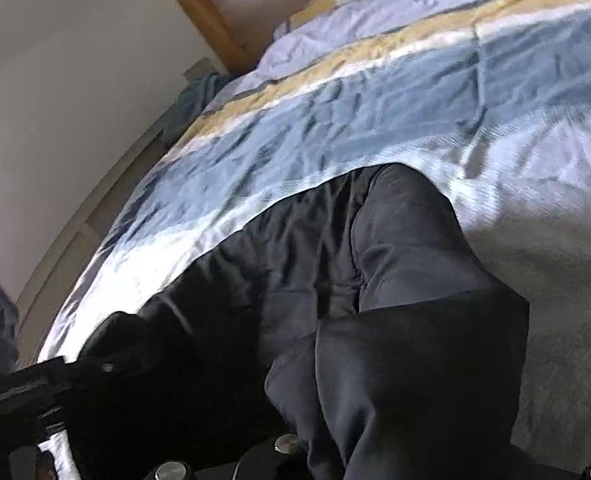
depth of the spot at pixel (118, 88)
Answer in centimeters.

~160.7 cm

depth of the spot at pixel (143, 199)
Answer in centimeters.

~100.0 cm

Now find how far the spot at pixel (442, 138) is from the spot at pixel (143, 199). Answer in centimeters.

~84.5 cm

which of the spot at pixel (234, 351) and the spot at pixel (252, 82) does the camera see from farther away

The spot at pixel (252, 82)

